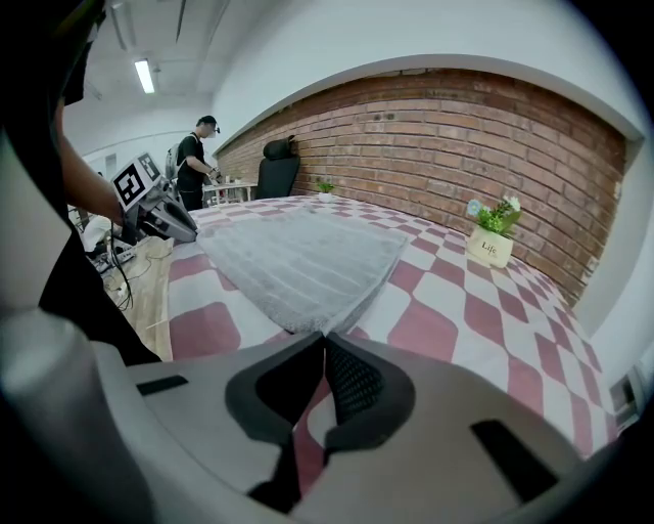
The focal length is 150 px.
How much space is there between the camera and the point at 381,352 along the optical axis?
0.075 metres

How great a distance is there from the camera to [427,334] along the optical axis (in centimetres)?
13.3

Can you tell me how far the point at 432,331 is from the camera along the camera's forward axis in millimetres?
136

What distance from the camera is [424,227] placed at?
49.2 cm

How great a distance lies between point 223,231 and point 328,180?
0.807 metres

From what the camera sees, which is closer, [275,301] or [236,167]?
[275,301]

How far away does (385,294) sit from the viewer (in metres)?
0.183

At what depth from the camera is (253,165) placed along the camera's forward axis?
1.594m

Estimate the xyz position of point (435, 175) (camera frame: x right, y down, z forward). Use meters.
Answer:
(0.442, -0.346, 0.521)

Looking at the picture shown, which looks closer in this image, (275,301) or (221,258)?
(275,301)

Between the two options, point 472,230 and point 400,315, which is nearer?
point 400,315

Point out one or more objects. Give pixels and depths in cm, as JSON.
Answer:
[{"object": "towel", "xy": [296, 255], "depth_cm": 22.5}]

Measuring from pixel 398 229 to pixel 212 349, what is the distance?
471mm

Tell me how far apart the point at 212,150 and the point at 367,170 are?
13.637ft

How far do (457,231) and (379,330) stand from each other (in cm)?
63.3

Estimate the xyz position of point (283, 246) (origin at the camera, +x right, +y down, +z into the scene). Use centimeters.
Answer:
(-7.5, -2.1, 24.8)

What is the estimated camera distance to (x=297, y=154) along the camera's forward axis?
3.410 feet

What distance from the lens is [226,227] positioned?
1.029 feet
